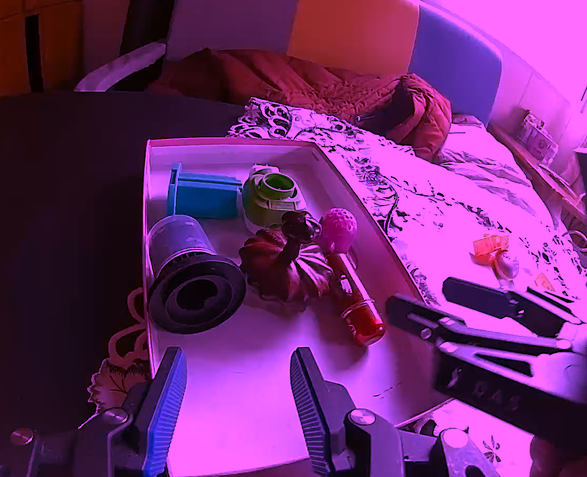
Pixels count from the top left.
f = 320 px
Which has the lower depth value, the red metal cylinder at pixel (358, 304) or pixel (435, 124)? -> The red metal cylinder at pixel (358, 304)
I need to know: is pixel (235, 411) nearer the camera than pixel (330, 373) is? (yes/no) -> Yes
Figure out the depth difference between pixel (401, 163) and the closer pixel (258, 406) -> 31.3 cm
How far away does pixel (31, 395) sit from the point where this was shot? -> 12.6 cm
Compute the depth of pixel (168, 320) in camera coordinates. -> 17.3 cm
